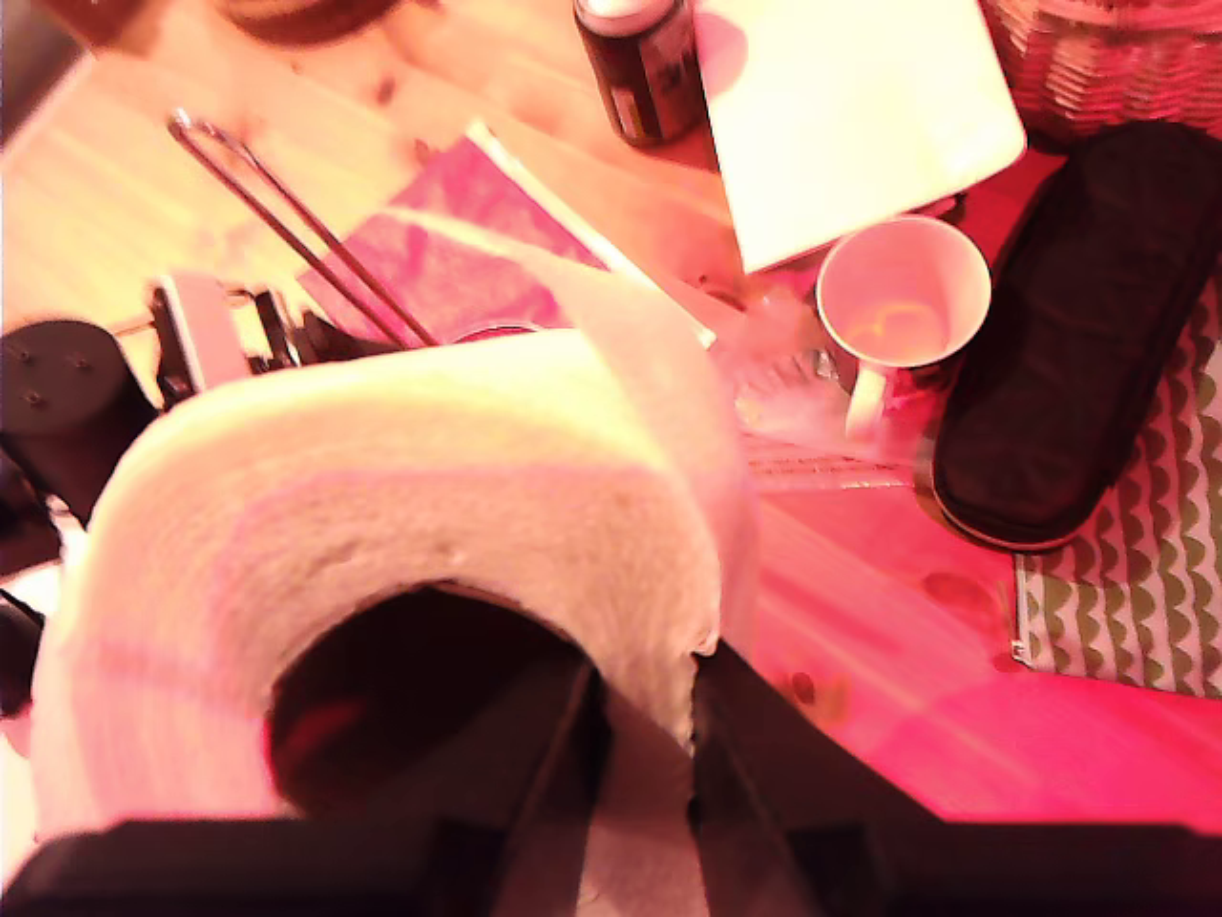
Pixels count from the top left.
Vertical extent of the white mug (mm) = 77
